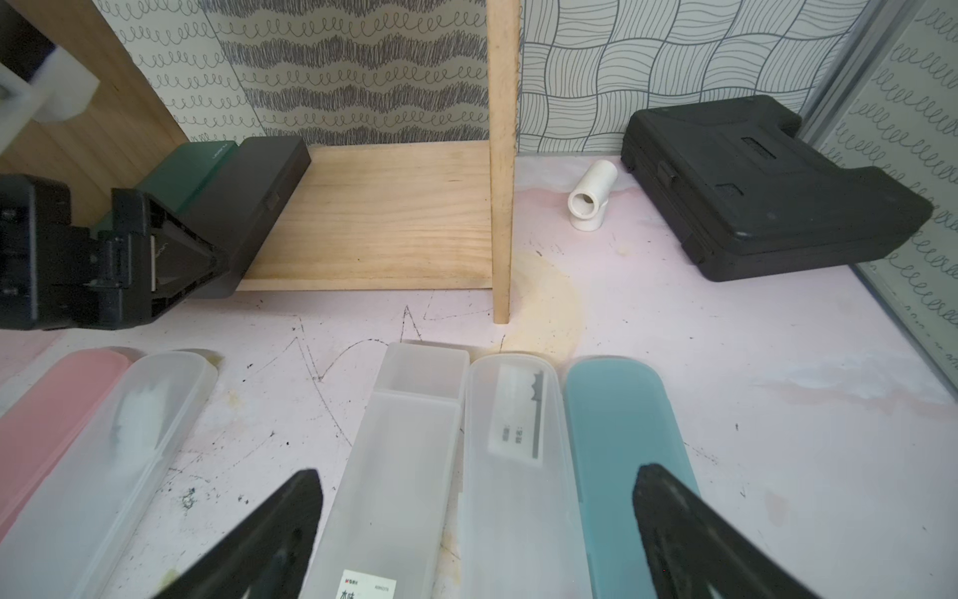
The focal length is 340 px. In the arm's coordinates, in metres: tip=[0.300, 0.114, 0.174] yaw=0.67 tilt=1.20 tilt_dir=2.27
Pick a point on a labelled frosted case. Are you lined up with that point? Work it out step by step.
Labelled frosted case: at (520, 525)
Where the gripper would land if lowered straight down: (488, 557)
Error right in the picture ≈ 0.021 m
Error up in the picture ≈ 0.015 m
Picture right, in the arm's axes = (cos(yaw), sin(yaw)) = (cos(0.67), sin(0.67)) = (0.784, 0.621)
Picture up, in the arm's axes = (-sin(yaw), cos(yaw)) = (-0.621, 0.784)
Move = error right × picture right + error up × picture up = 0.021 × (0.784, 0.621) + 0.015 × (-0.621, 0.784) = (0.007, 0.025) m
Goal = tip + move = (0.300, 0.114) + (0.007, 0.025) = (0.307, 0.139) m
Distance to move = √(0.007² + 0.025²) = 0.026 m
Lined up (within 0.02 m)? 0.026 ≥ 0.02, so no
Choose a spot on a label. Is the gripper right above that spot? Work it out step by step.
Label: at (520, 385)
Where the gripper would land if lowered straight down: (488, 557)
Error right in the picture ≈ 0.028 m
Error up in the picture ≈ 0.103 m
Picture right, in the arm's axes = (cos(yaw), sin(yaw)) = (cos(0.67), sin(0.67)) = (0.784, 0.621)
Picture up, in the arm's axes = (-sin(yaw), cos(yaw)) = (-0.621, 0.784)
Move = error right × picture right + error up × picture up = 0.028 × (0.784, 0.621) + 0.103 × (-0.621, 0.784) = (-0.042, 0.098) m
Goal = tip + move = (0.300, 0.114) + (-0.042, 0.098) = (0.258, 0.212) m
Distance to move = √((-0.042)² + 0.098²) = 0.107 m
Lined up (within 0.02 m)? 0.107 ≥ 0.02, so no
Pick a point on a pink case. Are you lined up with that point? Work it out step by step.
Pink case: at (85, 369)
Where the gripper would land if lowered straight down: (488, 557)
Error right in the picture ≈ -0.358 m
Error up in the picture ≈ 0.123 m
Picture right, in the arm's axes = (cos(yaw), sin(yaw)) = (cos(0.67), sin(0.67)) = (0.784, 0.621)
Picture up, in the arm's axes = (-sin(yaw), cos(yaw)) = (-0.621, 0.784)
Move = error right × picture right + error up × picture up = -0.358 × (0.784, 0.621) + 0.123 × (-0.621, 0.784) = (-0.357, -0.126) m
Goal = tip + move = (0.300, 0.114) + (-0.357, -0.126) = (-0.057, -0.012) m
Distance to move = √((-0.357)² + (-0.126)²) = 0.379 m
Lined up (within 0.02 m)? 0.379 ≥ 0.02, so no
